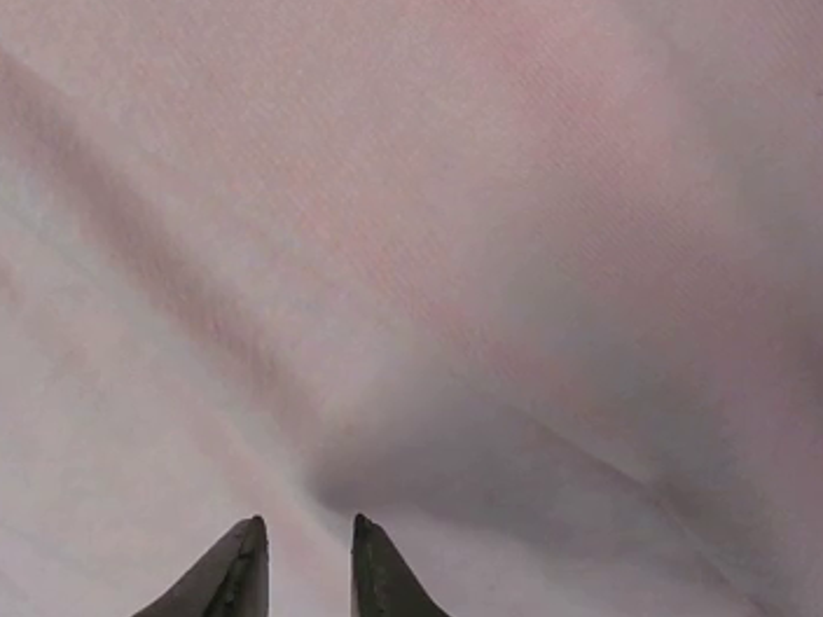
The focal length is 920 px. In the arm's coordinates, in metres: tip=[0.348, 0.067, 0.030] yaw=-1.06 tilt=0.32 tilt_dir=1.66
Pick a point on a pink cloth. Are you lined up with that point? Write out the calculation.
Pink cloth: at (592, 230)
Going straight down, the gripper lands at: (336, 472)
Gap right in the picture ≈ 0.035 m
Gap up in the picture ≈ 0.054 m
Picture right, in the arm's axes = (cos(yaw), sin(yaw)) = (cos(-1.06), sin(-1.06)) = (0.489, -0.872)
Picture up, in the arm's axes = (-sin(yaw), cos(yaw)) = (0.872, 0.489)
Move = gap right · picture right + gap up · picture up = 0.035 · (0.489, -0.872) + 0.054 · (0.872, 0.489) = (0.064, -0.004) m
New position = tip + move = (0.348, 0.067) + (0.064, -0.004) = (0.412, 0.063) m
Distance to move = √(0.064² + (-0.004)²) = 0.064 m
Lined up (within 0.02 m)? 0.064 ≥ 0.02, so no
